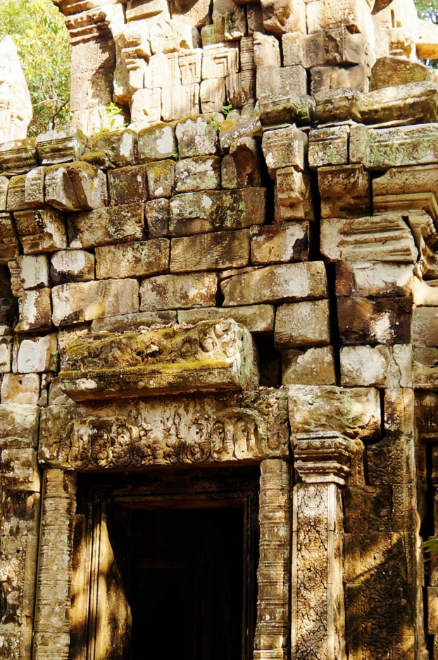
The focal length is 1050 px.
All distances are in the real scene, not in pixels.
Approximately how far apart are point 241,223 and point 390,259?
3.04ft

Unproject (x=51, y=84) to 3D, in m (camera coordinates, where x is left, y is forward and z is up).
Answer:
(2.96, 18.62, 4.34)

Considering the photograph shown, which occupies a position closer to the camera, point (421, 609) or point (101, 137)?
point (421, 609)

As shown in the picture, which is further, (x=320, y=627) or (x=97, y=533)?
(x=97, y=533)

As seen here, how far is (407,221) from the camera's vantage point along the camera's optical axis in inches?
234

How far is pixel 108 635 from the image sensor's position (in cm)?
634

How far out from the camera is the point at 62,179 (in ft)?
21.5

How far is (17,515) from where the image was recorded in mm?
6280

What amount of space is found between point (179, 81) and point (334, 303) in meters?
2.23

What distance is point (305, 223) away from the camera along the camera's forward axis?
608 centimetres

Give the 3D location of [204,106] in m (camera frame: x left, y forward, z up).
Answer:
(0.10, 7.15, 1.52)

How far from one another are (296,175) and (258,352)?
1.06 meters

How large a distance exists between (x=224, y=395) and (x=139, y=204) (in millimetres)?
1449

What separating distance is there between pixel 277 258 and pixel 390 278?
2.20ft

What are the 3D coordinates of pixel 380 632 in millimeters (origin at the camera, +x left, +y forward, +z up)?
(-843, 5505, -1572)

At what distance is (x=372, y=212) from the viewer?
19.7ft

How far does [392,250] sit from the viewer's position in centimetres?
589

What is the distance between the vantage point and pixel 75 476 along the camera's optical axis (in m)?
6.31

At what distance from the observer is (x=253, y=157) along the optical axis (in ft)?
20.2

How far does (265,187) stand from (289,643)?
2.57 meters
